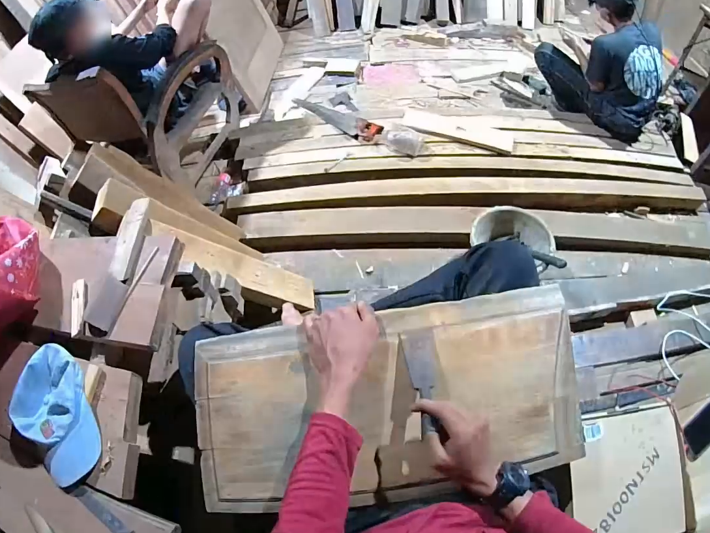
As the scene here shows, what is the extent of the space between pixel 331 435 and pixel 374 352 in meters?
0.136

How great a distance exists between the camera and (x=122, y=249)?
70.9cm

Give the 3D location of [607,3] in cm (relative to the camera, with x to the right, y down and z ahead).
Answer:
(114.5, -129.6, 130.4)

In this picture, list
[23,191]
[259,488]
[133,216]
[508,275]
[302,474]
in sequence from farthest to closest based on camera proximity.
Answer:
[23,191]
[133,216]
[508,275]
[259,488]
[302,474]

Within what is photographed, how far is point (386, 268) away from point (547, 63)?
1.444 meters

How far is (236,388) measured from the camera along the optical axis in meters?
0.558

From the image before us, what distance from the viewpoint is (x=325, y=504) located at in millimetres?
399

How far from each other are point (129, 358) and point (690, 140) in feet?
9.411

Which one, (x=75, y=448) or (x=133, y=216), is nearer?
(x=75, y=448)

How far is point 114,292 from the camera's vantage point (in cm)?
66.1

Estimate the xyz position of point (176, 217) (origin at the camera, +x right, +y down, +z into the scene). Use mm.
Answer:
(-560, -163, 1162)

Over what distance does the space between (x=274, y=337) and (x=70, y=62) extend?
3.860ft

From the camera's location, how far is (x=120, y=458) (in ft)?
1.650

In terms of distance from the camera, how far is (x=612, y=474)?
511 millimetres

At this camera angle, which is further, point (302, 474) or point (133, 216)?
point (133, 216)

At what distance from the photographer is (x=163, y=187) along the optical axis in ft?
4.270

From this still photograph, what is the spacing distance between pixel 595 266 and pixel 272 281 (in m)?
1.290

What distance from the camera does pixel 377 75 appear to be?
7.456ft

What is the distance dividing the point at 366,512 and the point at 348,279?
1.099 m

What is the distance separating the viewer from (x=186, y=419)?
752 millimetres

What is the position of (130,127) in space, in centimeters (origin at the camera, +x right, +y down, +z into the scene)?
(-82.9, -52.8, 124.8)

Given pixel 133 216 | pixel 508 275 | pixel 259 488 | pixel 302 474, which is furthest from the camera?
pixel 133 216
